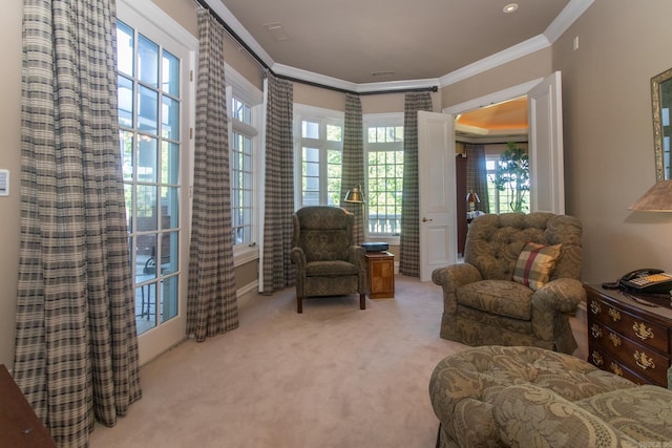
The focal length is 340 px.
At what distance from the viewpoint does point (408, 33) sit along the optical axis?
11.4ft

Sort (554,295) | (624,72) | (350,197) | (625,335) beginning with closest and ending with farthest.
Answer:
(625,335) < (554,295) < (624,72) < (350,197)

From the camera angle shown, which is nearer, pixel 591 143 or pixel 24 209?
pixel 24 209

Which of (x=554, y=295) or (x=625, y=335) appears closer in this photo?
(x=625, y=335)

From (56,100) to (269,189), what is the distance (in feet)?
8.29

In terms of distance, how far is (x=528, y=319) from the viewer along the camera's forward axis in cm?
220

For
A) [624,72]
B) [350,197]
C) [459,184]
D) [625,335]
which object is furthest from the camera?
[459,184]

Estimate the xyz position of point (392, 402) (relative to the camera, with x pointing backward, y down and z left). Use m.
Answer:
(-1.78, 0.93, -0.29)

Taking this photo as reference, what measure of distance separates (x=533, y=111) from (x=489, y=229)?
5.15 feet

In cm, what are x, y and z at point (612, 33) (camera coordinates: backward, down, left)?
(-257, -144, -209)

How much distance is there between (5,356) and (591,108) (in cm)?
413

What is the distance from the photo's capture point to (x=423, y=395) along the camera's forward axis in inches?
72.5

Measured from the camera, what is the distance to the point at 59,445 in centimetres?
138

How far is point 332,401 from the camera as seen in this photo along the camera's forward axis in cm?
179

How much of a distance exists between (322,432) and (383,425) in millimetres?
287

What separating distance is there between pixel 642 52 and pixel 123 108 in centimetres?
337

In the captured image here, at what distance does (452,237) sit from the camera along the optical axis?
187 inches

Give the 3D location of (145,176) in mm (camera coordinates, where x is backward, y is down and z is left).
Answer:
(-2248, -312, 1257)

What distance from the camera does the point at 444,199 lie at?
4.67 m

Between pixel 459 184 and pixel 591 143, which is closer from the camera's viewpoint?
pixel 591 143

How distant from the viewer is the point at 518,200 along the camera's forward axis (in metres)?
6.86

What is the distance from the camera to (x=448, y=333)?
8.49 feet

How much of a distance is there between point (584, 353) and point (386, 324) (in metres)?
1.40
